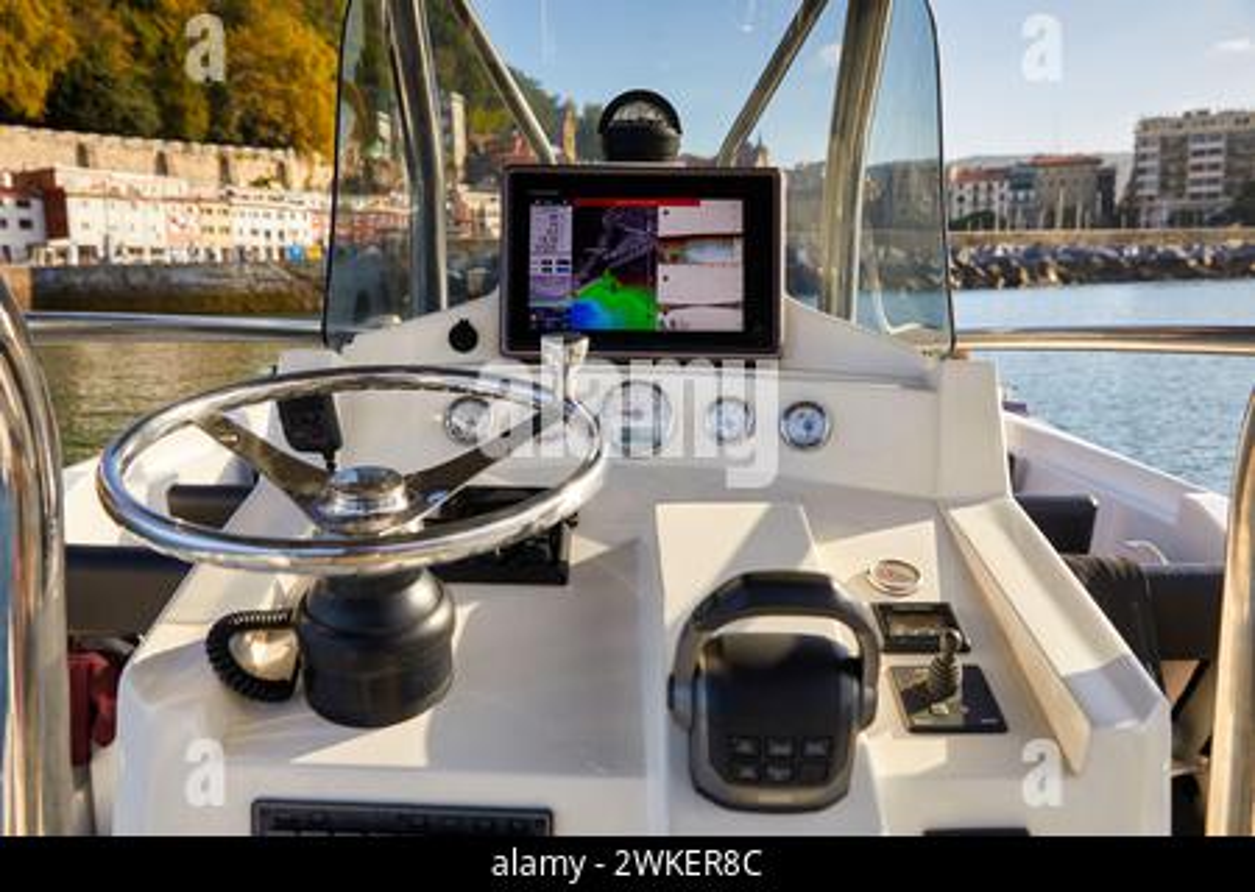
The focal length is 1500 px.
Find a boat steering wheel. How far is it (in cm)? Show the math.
Pixel: (361, 494)
Edges: (104, 505), (601, 450)
Apparent span = sqrt((601 - 104)^2 + (505 - 450)^2) = 500 px
True span ≈ 41.5 cm
Distance = focal length * true span / apparent span = 1500 * 41.5 / 500 = 124.5 cm
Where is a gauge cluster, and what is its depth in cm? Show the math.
Pixel: (662, 419)
Edges: (444, 419), (832, 425)
Apparent span = sqrt((832 - 444)^2 + (425 - 419)^2) = 388 px
True span ≈ 47.6 cm
Distance = focal length * true span / apparent span = 1500 * 47.6 / 388 = 184.0 cm
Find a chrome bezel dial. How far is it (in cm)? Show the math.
Pixel: (645, 419)
Edges: (628, 383), (648, 455)
Apparent span = sqrt((648 - 628)^2 + (455 - 383)^2) = 75 px
True span ≈ 9.2 cm
Distance = focal length * true span / apparent span = 1500 * 9.2 / 75 = 184.0 cm
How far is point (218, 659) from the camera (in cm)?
136.7
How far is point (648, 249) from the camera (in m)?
1.916
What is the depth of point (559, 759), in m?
1.340
